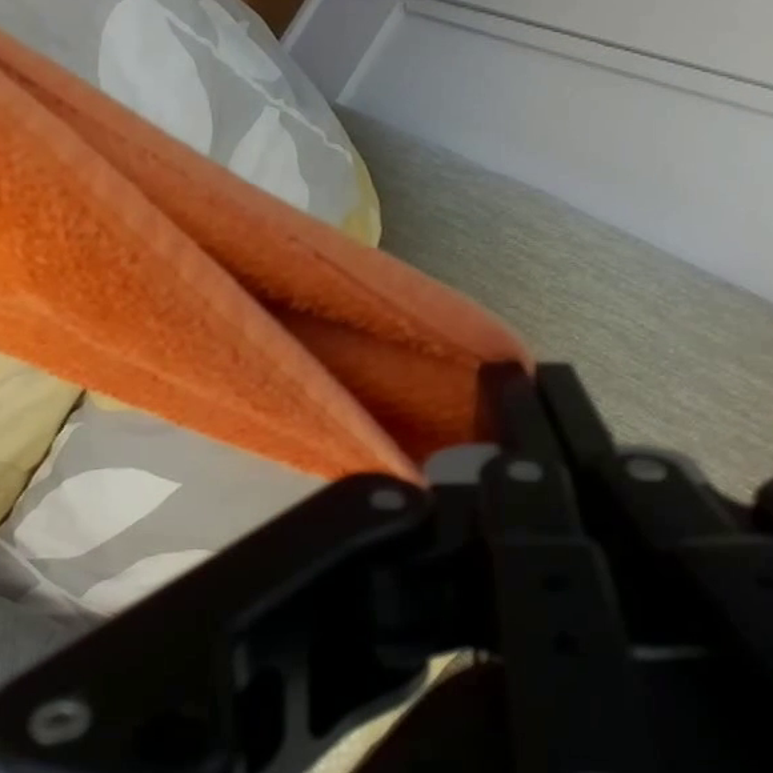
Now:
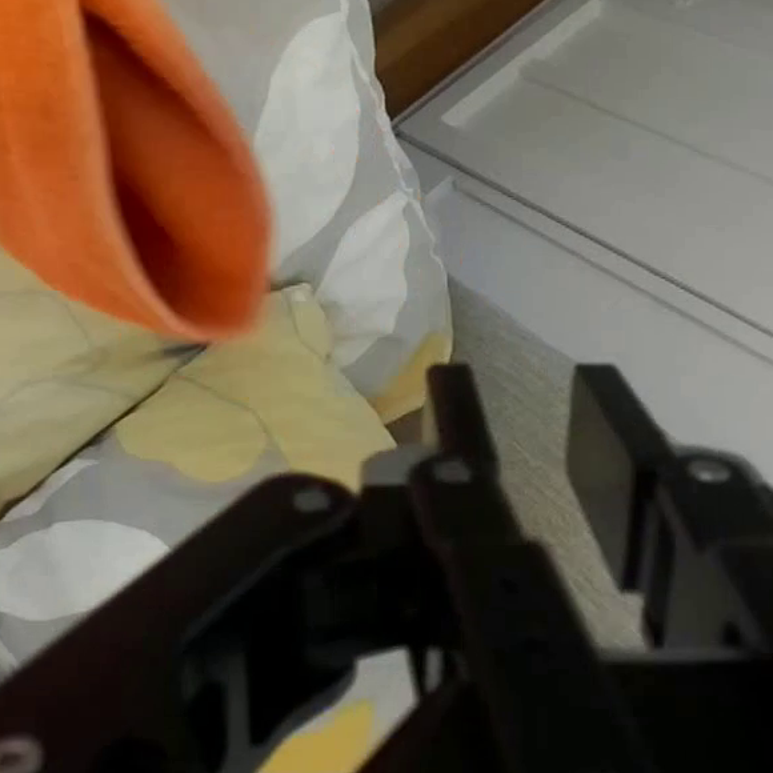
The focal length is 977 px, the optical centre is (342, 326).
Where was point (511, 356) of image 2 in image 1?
[452, 192]
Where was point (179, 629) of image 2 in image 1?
on the gripper
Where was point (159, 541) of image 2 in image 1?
[154, 477]
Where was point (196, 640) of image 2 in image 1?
on the gripper
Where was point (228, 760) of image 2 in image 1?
on the gripper
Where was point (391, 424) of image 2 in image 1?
hidden
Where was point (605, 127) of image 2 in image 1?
out of view
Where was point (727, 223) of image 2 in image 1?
out of view
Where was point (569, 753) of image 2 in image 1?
on the gripper
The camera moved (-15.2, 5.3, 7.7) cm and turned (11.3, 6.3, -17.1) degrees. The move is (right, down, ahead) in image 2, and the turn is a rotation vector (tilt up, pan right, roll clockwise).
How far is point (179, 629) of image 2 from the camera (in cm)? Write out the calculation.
Match in image 1: it moves with the camera, so can't triangulate
Estimated depth ~ 9.6 cm
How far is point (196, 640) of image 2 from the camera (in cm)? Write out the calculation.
Match in image 1: it moves with the camera, so can't triangulate
Estimated depth ~ 9.5 cm
